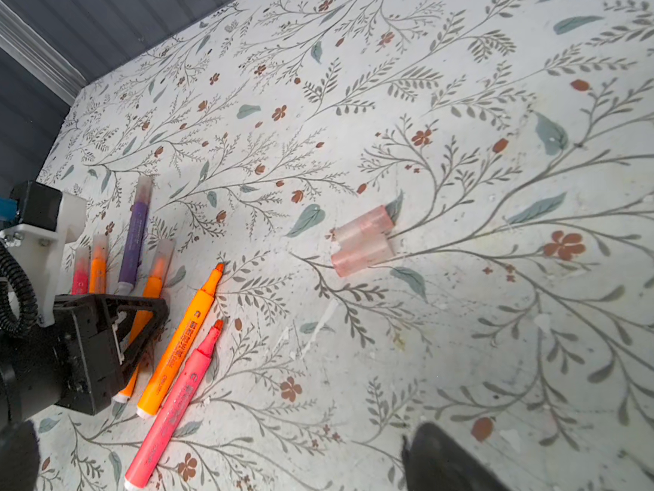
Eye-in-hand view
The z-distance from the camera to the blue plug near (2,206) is 21.3 centimeters.
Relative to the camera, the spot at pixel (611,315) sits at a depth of 21.7 centimeters.
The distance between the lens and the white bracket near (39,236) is 22.7 centimeters.
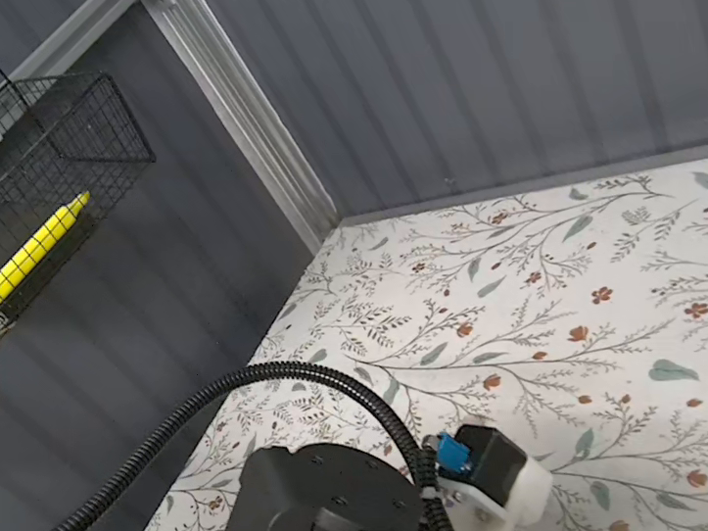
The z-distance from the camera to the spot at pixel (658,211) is 60.7 centimeters.
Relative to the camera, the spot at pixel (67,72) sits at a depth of 70.5 centimeters.
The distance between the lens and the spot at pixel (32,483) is 62.5 centimeters.
